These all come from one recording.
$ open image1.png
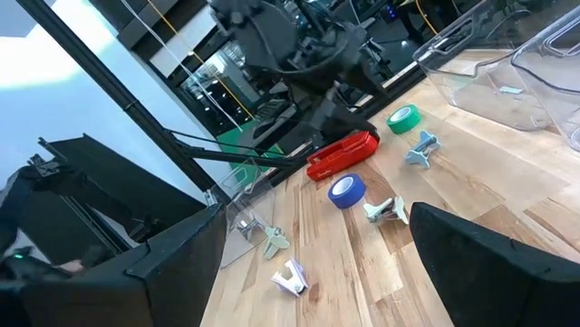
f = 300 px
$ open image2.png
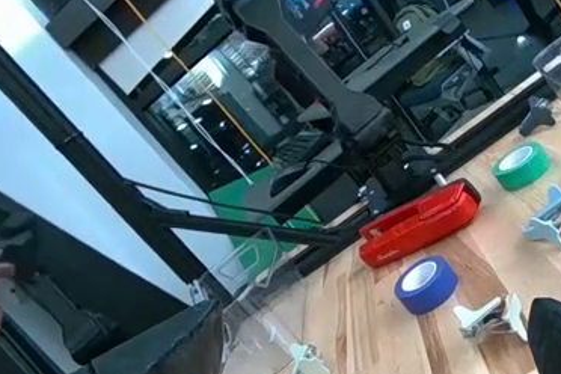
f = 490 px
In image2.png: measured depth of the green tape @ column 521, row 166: 0.551 m
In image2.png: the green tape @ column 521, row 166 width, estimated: 0.061 m
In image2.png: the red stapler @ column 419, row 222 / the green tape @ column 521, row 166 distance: 0.131 m
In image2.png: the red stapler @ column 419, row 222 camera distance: 0.597 m
